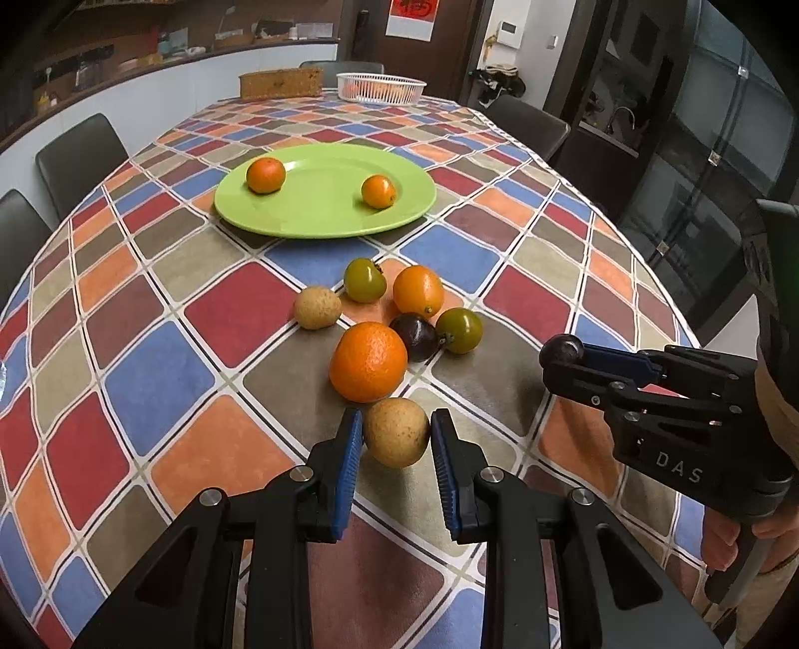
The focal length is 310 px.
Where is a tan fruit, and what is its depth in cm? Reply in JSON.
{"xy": [317, 307], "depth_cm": 16.6}
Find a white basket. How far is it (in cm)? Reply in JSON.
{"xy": [356, 86], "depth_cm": 61.0}
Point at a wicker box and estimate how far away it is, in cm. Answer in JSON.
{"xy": [295, 84], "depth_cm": 63.2}
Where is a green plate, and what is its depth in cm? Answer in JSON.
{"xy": [317, 203], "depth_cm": 26.0}
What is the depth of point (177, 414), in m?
0.133
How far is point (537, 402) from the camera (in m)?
0.172
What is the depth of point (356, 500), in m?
0.127
